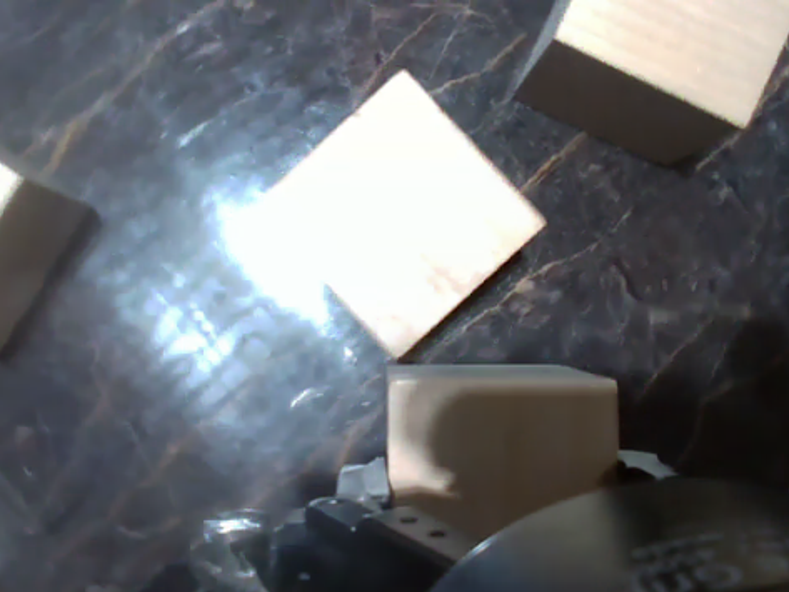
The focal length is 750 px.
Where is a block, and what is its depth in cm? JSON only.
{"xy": [648, 69], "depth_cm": 21.5}
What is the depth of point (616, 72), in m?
0.218
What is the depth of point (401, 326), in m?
0.214
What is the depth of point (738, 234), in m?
0.273
